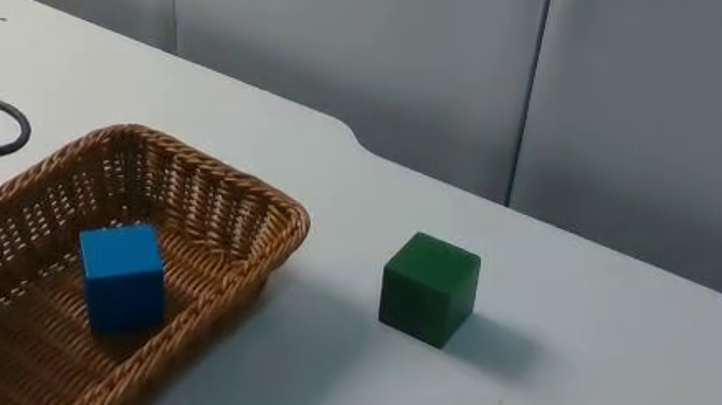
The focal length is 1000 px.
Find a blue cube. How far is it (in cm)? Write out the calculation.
Pixel: (121, 275)
Endpoints: (116, 227), (131, 330)
Size in pixels = sqrt((131 - 116)^2 + (330 - 227)^2) = 104 px
True size: about 7.1 cm
Depth = focal length * true size / size in pixels = 1000 * 7.1 / 104 = 68.3 cm
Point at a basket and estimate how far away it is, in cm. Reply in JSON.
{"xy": [255, 222], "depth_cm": 73.3}
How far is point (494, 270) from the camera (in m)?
0.759
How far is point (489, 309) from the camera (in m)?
0.723
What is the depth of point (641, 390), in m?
0.660
